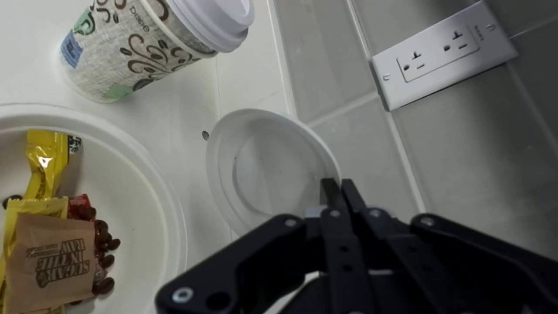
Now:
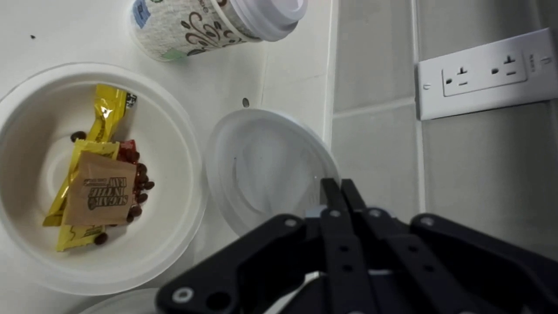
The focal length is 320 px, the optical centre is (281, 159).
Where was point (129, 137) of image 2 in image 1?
[79, 191]
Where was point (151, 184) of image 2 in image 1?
[117, 242]
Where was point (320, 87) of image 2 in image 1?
[280, 103]
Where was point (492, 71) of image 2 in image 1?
[445, 49]
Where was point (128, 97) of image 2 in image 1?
[70, 141]
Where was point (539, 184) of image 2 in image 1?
[524, 143]
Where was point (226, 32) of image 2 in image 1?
[173, 50]
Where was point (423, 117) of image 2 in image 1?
[392, 107]
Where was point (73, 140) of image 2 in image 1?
[5, 206]
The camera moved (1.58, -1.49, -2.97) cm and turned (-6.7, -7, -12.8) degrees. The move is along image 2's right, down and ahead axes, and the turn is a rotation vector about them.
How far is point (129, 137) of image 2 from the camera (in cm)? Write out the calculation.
Same point in image 1: (79, 191)
Lens distortion: small
With the camera's turn undone = (79, 191) rotated by (6.7, 7, 12.8) degrees = (131, 114)
Shift in y = 114 − 137 = -23 px
Pixels from centre = 114 − 159 = -45 px
Depth = (focal length × move down − pixels from centre × move ahead) ÷ shift = (320 × (-1.49) − (-45) × (-2.97)) ÷ (-23) = (-476.8 − 133.65) ÷ (-23) = -610.45 ÷ (-23) = 26.5 cm
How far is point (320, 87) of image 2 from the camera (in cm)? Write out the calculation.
Same point in image 1: (280, 103)
Lens distortion: small
With the camera's turn undone = (280, 103) rotated by (6.7, 7, 12.8) degrees = (337, 69)
Shift in y = 69 − 87 = -18 px
Pixels from centre = 69 − 159 = -90 px
Depth = (focal length × move down − pixels from centre × move ahead) ÷ shift = (320 × (-1.49) − (-90) × (-2.97)) ÷ (-18) = (-476.8 − 267.3) ÷ (-18) = -744.1 ÷ (-18) = 41.3 cm
